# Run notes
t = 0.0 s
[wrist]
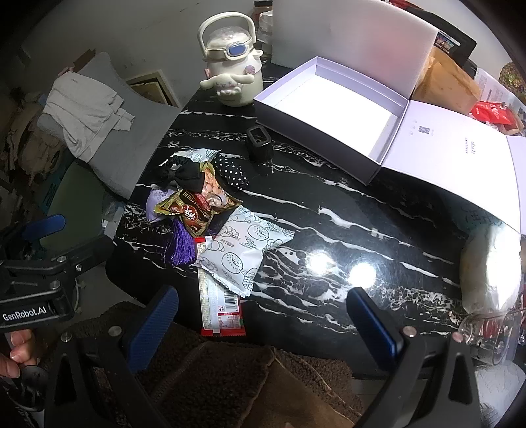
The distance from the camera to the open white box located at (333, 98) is 342 mm.
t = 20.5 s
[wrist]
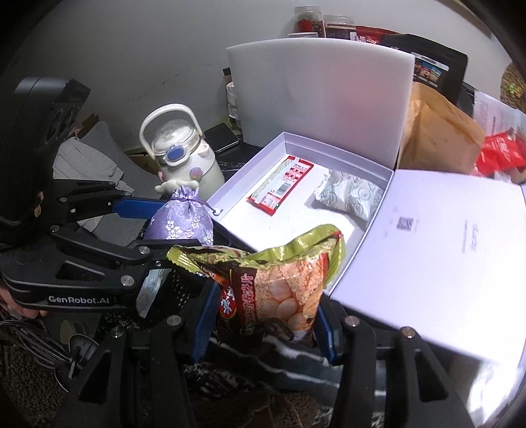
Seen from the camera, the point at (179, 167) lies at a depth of 298 mm.
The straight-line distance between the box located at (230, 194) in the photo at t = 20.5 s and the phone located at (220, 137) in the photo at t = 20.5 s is 261 mm.
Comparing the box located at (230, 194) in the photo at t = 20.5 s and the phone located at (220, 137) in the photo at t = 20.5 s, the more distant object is the phone.
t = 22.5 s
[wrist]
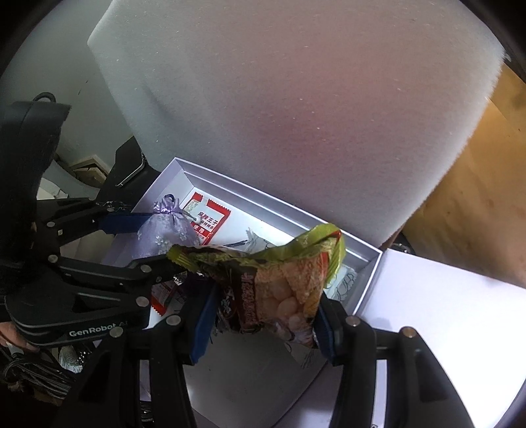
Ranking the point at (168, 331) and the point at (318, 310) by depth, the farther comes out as the point at (318, 310).
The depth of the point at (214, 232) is 211 mm.
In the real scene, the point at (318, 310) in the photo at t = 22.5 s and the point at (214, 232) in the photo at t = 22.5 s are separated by 150 mm, point to point.
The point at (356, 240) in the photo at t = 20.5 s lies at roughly 284 mm from the camera.
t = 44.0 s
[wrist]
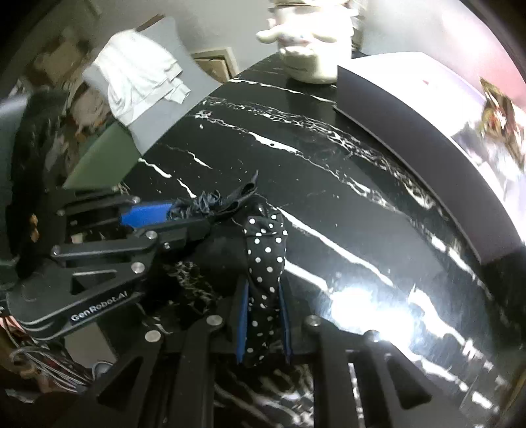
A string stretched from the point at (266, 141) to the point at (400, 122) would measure 134 mm.
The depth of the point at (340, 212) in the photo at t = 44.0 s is 150 mm.
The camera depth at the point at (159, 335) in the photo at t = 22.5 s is 61 mm.
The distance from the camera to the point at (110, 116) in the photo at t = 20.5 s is 764 mm.
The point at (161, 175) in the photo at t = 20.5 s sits 330 mm from the camera.
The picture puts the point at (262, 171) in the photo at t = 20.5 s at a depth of 385 mm.
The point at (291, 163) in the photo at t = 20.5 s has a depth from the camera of 392 mm.
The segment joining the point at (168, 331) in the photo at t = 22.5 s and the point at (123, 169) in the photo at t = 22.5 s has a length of 366 mm.
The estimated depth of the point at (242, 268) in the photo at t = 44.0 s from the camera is 148 mm.
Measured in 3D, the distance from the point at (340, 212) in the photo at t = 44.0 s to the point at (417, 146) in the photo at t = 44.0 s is 95 mm.
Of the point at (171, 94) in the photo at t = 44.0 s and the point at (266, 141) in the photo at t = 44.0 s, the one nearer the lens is the point at (266, 141) in the photo at t = 44.0 s.
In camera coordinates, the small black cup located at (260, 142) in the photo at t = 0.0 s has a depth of 282 mm.
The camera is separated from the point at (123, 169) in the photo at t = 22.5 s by 309 mm.
